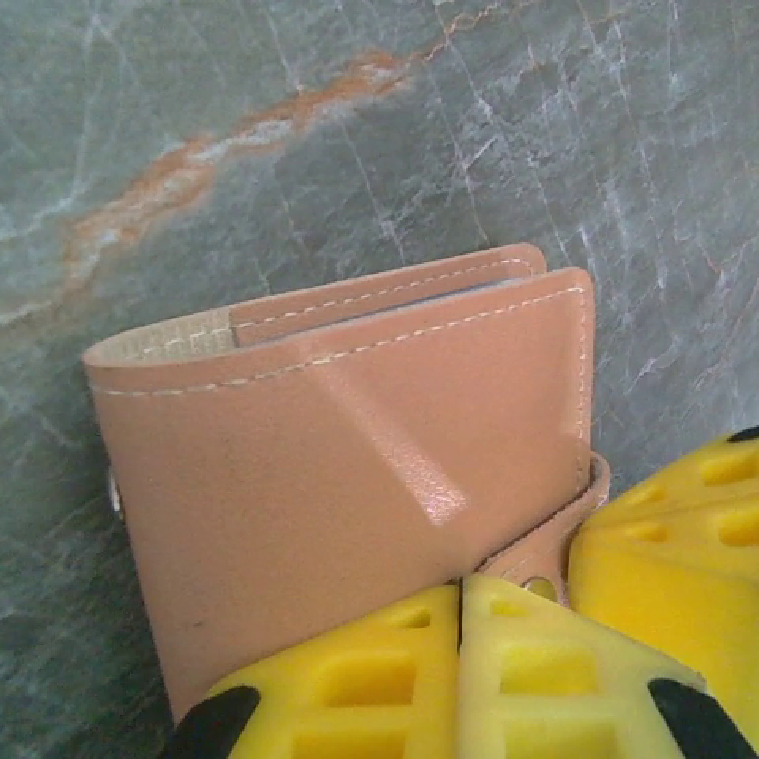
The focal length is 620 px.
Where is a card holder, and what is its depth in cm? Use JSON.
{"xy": [329, 449], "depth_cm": 7.1}
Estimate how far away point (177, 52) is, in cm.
7.0
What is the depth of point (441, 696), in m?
0.061
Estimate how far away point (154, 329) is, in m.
0.071
